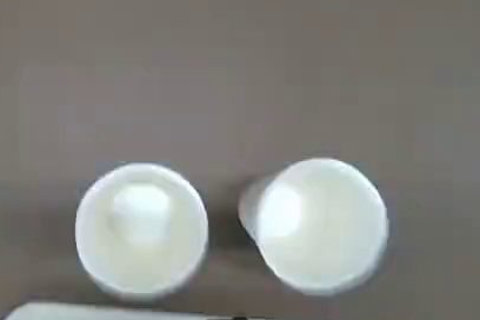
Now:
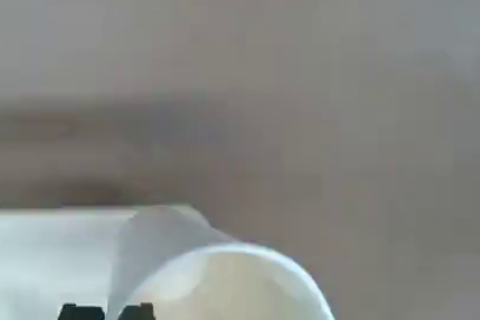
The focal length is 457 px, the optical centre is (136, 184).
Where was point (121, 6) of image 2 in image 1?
[284, 133]
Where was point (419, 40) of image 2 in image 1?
out of view
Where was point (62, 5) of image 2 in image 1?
[232, 130]
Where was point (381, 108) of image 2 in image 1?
out of view
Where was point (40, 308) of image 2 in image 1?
out of view
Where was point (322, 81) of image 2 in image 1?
out of view
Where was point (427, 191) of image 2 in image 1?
out of view
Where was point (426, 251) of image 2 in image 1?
out of view
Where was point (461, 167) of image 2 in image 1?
out of view
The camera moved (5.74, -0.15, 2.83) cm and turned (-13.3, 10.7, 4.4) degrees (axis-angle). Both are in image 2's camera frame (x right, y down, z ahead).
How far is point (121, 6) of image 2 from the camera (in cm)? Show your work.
In image 1: (284, 133)
Lens distortion: small
With the camera's turn undone = (284, 133) rotated by (13.3, -10.7, -4.4) degrees = (191, 17)
Parallax in x = 191 − 121 = 70 px
Pixels from centre = 191 − 136 = 55 px
Depth = (focal length × move right − pixels from centre × move ahead) / parallax = (457 × 5.74 − 55 × 2.83) / 70 = (2623.18 − 155.65) / 70 = 2467.53 / 70 = 35.3 cm
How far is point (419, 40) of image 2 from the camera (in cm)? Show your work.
In image 1: out of view, so can't triangulate
Estimated depth ≈ 40.4 cm
